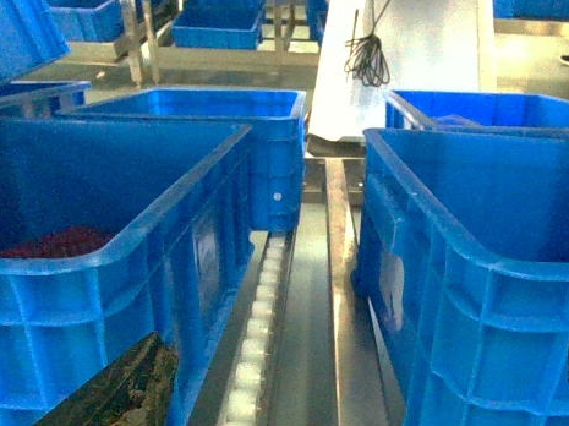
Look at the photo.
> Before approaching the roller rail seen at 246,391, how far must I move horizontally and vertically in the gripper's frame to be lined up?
left by 8.3 centimeters and down by 24.7 centimeters
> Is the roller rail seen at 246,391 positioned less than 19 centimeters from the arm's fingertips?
no
